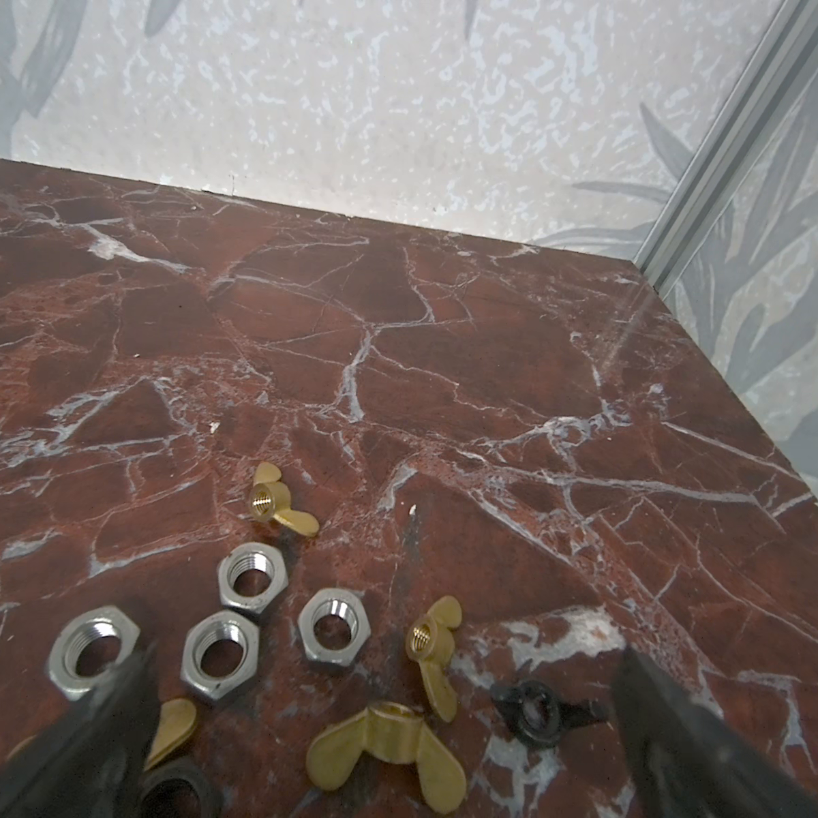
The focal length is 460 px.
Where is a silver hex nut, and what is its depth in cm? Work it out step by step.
Position in the image: (254, 555)
Opposite edges: (252, 542), (252, 615)
Size in pixels = 615 - 542 = 73 px
Physical size: about 2.5 cm
Distance = focal length * physical size / size in pixels = 460 * 2.5 / 73 = 15.8 cm
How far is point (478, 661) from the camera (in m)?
0.174
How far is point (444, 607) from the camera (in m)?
0.179
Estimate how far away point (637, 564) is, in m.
0.216
